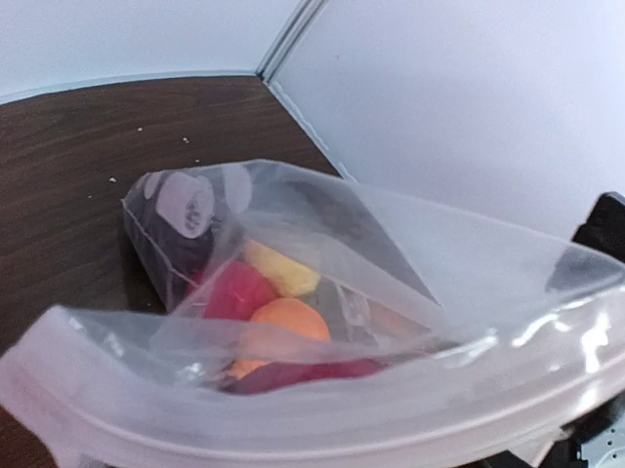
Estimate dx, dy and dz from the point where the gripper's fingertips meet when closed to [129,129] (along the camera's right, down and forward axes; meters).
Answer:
(-0.223, -0.187, 0.229)

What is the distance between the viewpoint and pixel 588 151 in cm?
34.2

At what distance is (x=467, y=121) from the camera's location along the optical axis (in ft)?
1.41

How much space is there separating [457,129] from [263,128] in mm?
291

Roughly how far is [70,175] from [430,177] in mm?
484

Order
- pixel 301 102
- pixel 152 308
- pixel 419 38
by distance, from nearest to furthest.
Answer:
pixel 152 308 → pixel 419 38 → pixel 301 102

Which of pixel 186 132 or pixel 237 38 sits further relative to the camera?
pixel 237 38

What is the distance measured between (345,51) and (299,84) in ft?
0.37

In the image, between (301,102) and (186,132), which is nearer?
(186,132)

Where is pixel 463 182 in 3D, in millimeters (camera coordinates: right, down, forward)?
(218, -94, 465)

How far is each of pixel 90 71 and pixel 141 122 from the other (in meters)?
0.12

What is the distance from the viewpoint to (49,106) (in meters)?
0.27

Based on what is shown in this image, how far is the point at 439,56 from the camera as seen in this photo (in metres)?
0.41

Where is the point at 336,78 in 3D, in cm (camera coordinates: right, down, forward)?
(2.7, -28.6, 51.8)

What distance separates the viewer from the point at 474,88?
405 millimetres

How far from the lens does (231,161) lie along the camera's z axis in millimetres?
392

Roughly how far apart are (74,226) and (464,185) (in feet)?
1.65

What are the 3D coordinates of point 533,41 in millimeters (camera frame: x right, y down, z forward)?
(298, -284, 333)

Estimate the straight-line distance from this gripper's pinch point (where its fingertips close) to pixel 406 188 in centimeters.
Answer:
47.4

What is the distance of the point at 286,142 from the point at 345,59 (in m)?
0.18

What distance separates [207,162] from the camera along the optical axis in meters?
0.37

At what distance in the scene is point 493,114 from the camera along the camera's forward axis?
404mm

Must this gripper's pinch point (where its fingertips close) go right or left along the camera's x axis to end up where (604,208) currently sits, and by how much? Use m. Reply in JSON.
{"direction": "right", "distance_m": 0.116}

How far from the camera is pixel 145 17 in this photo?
0.31m

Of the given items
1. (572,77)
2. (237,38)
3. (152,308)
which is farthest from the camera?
(237,38)

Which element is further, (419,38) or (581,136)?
(419,38)
